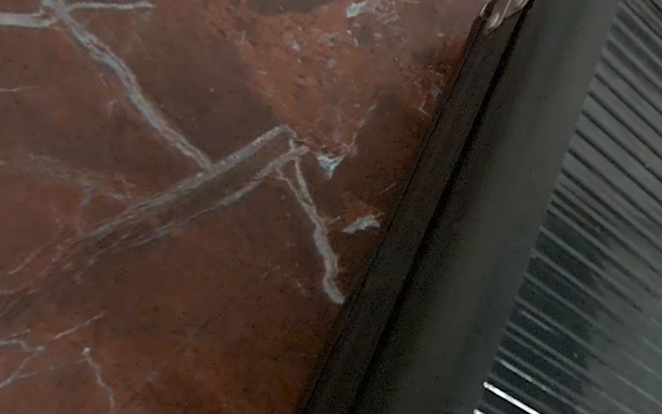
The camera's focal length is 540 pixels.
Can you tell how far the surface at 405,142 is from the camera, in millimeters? 173 mm
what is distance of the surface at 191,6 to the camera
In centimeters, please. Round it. 15 cm
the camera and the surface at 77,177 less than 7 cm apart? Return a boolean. false
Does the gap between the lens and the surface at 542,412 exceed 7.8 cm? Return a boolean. true
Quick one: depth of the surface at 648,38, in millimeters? 137 mm
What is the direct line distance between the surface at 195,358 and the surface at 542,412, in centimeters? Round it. 9 cm
